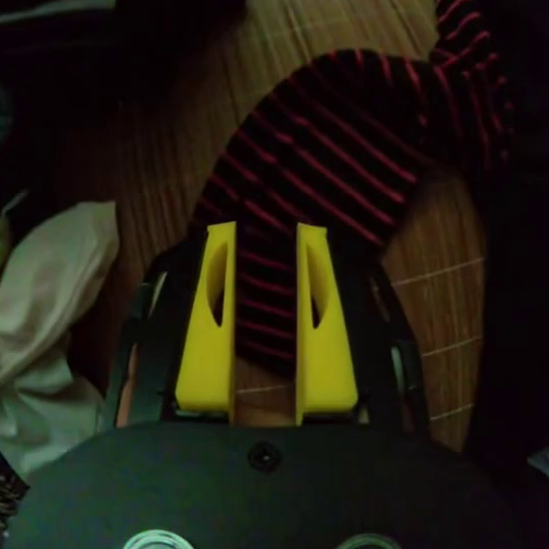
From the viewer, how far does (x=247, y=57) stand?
23.9 centimetres

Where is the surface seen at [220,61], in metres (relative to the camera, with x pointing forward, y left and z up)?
(0.243, 0.056, 0.224)

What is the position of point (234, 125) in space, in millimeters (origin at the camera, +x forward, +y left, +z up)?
(254, 40, 146)

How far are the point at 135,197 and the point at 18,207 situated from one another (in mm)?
159

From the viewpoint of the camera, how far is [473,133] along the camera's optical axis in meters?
0.20

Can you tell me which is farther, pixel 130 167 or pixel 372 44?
pixel 130 167

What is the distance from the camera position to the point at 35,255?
243mm

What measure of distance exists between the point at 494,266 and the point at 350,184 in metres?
0.17

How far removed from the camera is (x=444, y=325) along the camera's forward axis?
0.838 feet

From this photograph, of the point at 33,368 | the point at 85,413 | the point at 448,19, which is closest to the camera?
the point at 448,19

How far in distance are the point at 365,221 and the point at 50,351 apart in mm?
357

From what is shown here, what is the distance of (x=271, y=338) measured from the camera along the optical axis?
10.70 inches

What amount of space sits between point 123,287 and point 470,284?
36.8 cm

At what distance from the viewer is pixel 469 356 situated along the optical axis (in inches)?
10.05

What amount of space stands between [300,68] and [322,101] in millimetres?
41

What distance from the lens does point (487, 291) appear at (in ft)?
0.79

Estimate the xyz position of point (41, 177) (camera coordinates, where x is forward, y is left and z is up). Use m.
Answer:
(0.284, 0.309, 0.118)

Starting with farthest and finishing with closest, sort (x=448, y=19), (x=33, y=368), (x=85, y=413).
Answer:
(x=85, y=413) > (x=33, y=368) > (x=448, y=19)

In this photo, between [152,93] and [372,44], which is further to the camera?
[152,93]

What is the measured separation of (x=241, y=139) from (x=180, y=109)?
0.08 meters

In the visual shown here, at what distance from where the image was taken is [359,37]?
0.22 metres

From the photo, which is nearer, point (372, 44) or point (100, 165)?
point (372, 44)

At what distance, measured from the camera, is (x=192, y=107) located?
256mm
